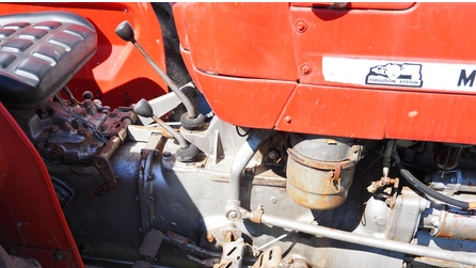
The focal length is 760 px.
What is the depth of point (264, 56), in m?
1.486
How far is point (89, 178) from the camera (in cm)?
182.2
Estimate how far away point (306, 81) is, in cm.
148.9
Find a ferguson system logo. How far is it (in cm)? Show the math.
Position in the image: (396, 75)
Edge pixels: (367, 75), (422, 76)
Size in pixels = sqrt((422 - 367)**2 + (76 - 75)**2) = 55 px
Actual size ~ 10.3 cm
Distance = focal length * actual size / size in pixels = 760 * 10.3 / 55 = 142.3 cm
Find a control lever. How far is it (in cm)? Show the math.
Position in the image: (190, 113)
Edge pixels: (121, 24), (201, 127)
Size in pixels = sqrt((201 - 121)**2 + (127 - 24)**2) = 130 px
Actual size ~ 31.4 cm
Distance = focal length * actual size / size in pixels = 760 * 31.4 / 130 = 183.6 cm
